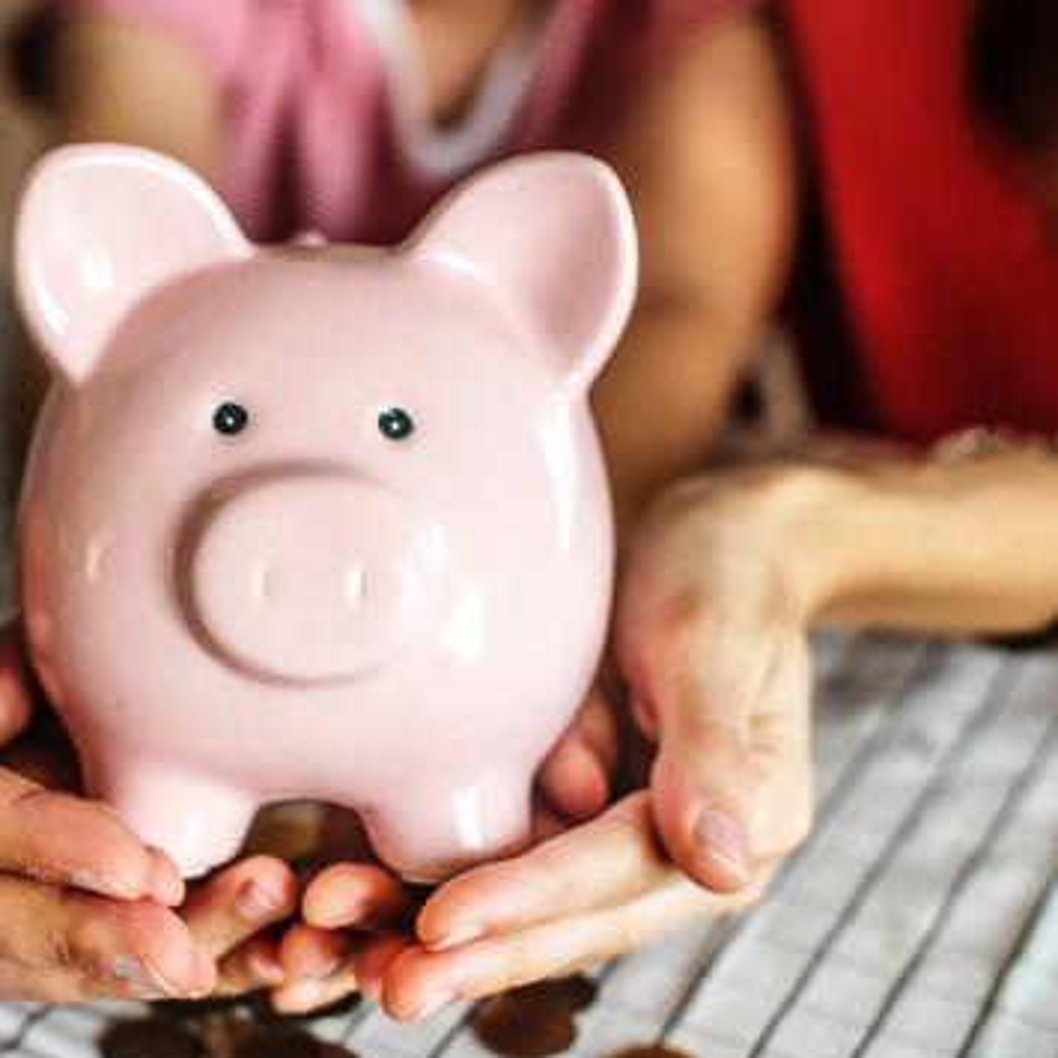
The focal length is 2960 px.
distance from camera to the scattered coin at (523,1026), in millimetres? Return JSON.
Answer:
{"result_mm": 615}
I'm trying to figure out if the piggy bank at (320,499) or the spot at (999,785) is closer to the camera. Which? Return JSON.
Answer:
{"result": "piggy bank at (320,499)"}
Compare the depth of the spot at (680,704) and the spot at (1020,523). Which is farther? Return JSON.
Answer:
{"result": "spot at (1020,523)"}
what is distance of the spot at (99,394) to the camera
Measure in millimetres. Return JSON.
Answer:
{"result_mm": 558}
